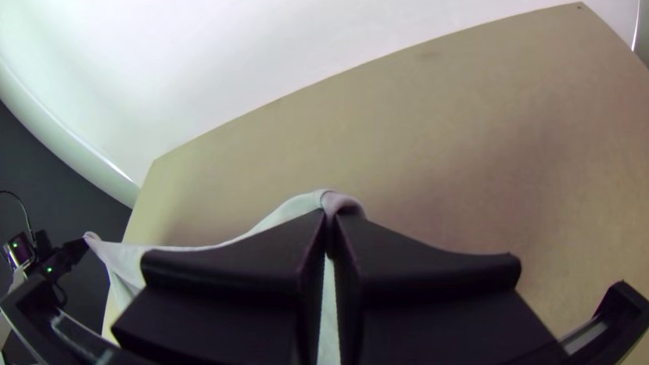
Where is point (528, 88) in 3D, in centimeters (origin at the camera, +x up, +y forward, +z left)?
(9.8, 22.7, -23.3)

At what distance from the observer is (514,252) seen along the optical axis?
0.586ft

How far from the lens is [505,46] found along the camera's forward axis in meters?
0.27

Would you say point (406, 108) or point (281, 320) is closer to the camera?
point (281, 320)

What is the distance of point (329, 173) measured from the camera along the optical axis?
339 mm

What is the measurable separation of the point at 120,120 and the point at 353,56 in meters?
0.74

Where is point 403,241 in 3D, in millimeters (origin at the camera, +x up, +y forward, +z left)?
(-16, 67, -20)

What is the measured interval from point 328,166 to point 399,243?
28.3 centimetres

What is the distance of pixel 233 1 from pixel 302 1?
121 millimetres

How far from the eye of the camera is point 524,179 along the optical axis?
0.650 ft

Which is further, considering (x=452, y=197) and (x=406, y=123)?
(x=406, y=123)

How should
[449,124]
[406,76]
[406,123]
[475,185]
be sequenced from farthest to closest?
[406,76]
[406,123]
[449,124]
[475,185]

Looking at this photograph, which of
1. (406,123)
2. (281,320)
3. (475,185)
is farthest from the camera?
(406,123)

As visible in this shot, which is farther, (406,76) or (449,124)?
(406,76)

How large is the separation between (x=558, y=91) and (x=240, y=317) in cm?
33.8

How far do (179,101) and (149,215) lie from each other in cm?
31.1

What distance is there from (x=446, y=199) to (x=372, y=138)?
12.7 centimetres

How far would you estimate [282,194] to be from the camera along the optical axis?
0.37 metres

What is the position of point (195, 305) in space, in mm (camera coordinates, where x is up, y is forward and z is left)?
(-22, 40, 22)

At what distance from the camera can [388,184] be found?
28.4 cm

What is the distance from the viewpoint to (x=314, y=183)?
0.34m

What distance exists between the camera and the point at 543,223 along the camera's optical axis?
17.1 cm

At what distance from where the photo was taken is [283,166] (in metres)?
0.40
